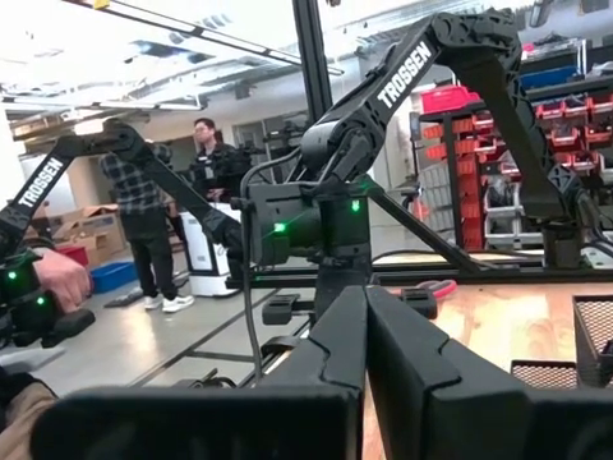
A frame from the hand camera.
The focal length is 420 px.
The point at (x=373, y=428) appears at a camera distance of 37.4 centimetres.
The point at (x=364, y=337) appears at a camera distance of 7.6 centimetres.
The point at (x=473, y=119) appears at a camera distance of 241.5 centimetres.
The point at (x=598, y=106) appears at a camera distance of 185.1 centimetres.
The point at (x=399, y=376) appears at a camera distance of 6.8 centimetres.
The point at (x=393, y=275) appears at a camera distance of 73.6 centimetres.
